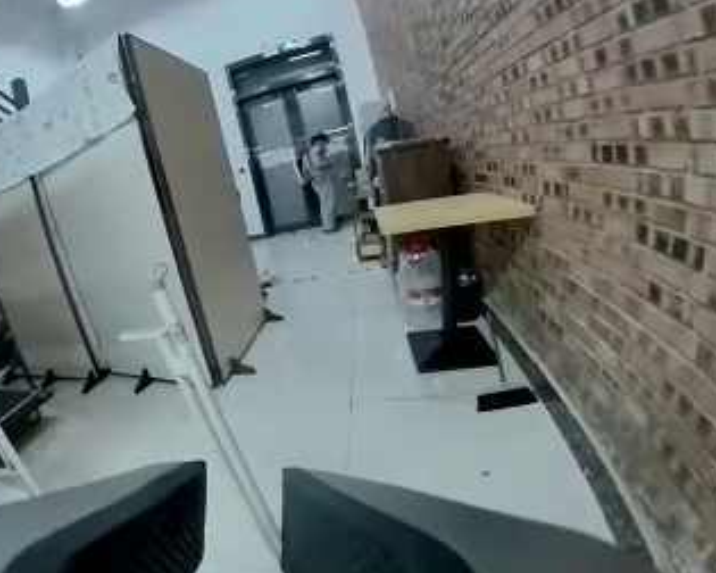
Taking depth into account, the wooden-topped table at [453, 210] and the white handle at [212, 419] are 50.7 in apart.
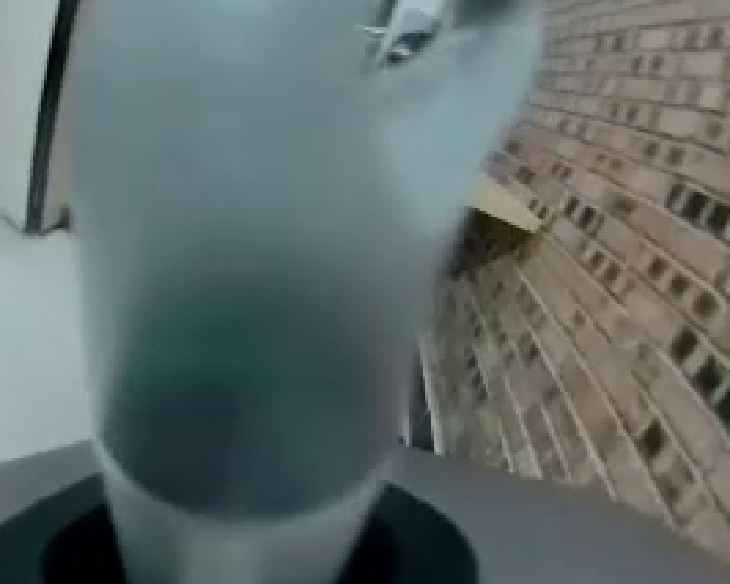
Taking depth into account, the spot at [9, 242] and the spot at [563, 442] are 63.8 in apart.
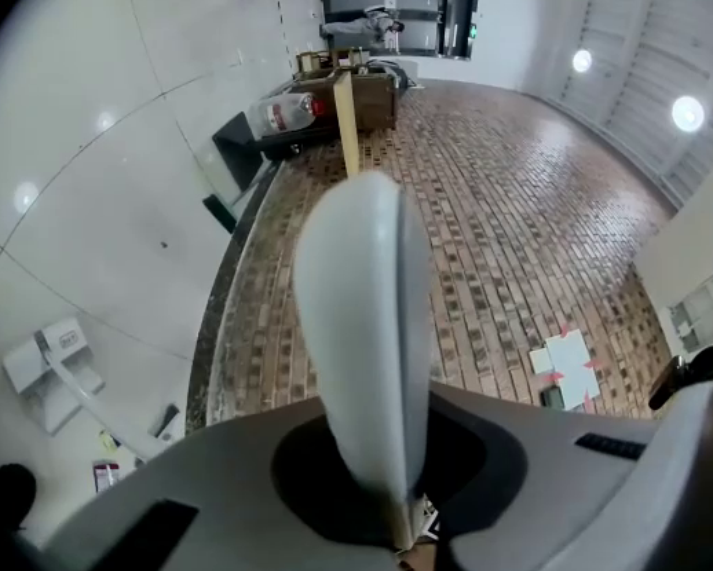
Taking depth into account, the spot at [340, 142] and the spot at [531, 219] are 61.3 in apart.
